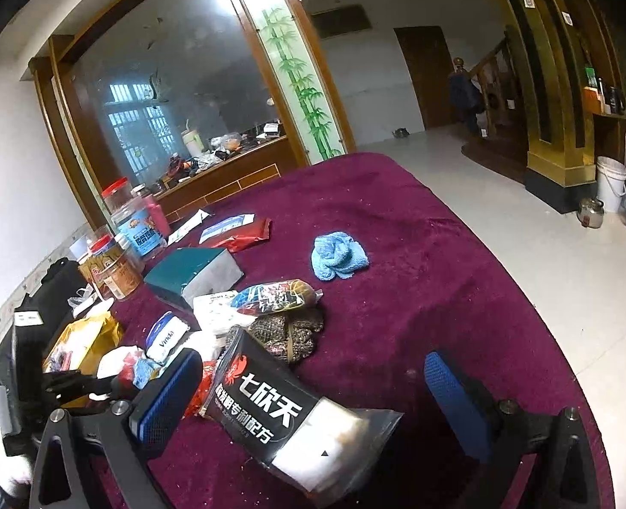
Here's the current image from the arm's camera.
more remote of the crumpled light blue cloth at (337,254) and the patterned roll at (277,297):
The crumpled light blue cloth
camera range to the round table at (401,241):
11.4 inches
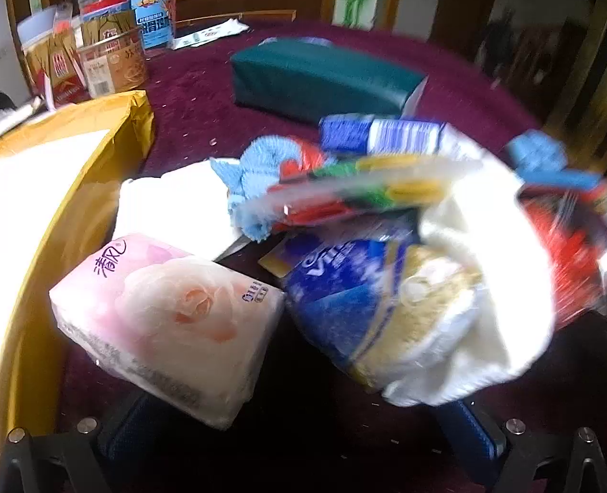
more remote of point (260,72) and the round table at (211,105):
The round table at (211,105)
camera range to point (156,116):
9.1 inches
